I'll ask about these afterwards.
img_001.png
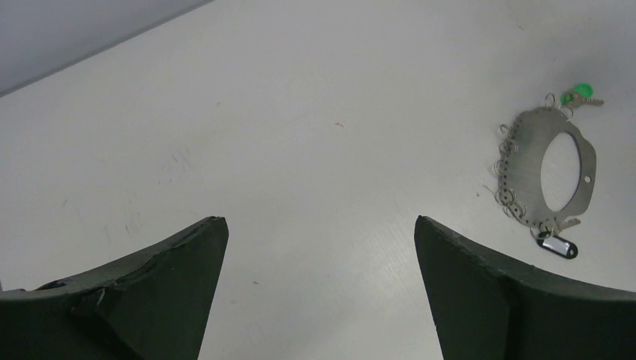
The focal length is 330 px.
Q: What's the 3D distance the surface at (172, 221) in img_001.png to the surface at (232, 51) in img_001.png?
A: 0.27 m
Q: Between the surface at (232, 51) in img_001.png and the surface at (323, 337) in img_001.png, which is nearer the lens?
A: the surface at (323, 337) in img_001.png
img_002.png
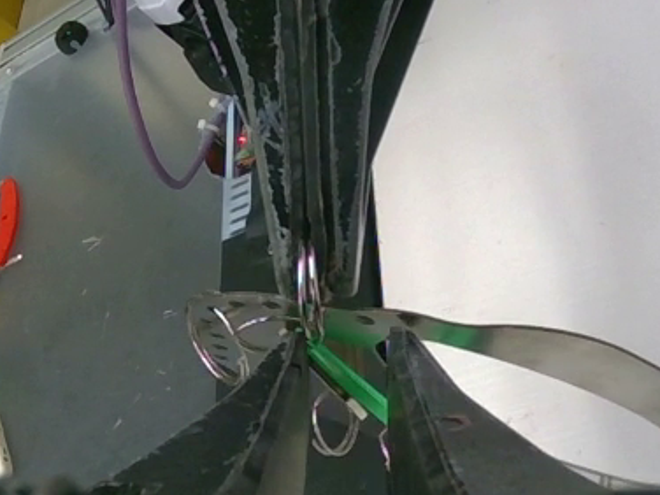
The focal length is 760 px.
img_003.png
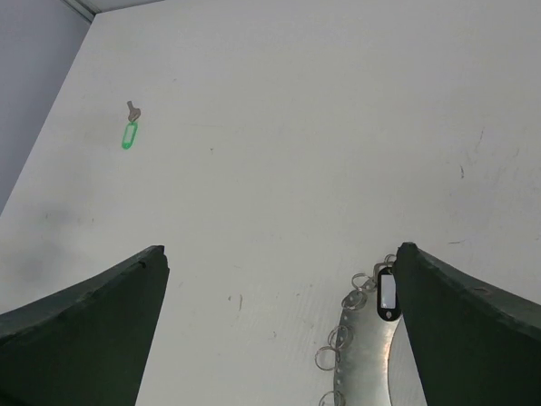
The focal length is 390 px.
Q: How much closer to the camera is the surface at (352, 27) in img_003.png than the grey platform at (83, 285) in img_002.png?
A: 0.18 m
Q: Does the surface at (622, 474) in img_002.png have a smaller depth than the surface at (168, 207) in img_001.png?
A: yep
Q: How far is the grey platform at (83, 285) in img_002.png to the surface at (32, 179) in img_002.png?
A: 0.19 m
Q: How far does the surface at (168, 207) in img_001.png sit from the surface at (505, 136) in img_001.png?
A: 0.47 m
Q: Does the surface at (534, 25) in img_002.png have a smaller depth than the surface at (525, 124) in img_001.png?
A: nope
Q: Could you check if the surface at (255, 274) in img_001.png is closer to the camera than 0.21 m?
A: nope
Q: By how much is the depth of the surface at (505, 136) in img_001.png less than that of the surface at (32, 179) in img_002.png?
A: 0.36 m
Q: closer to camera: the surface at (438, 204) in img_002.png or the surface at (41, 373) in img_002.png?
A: the surface at (438, 204) in img_002.png
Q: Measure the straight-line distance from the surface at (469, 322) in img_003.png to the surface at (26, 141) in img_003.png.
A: 0.93 m
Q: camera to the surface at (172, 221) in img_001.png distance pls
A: 0.44 m
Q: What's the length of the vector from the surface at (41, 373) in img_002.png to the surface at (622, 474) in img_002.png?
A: 0.48 m
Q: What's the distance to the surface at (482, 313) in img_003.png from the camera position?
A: 0.08 m
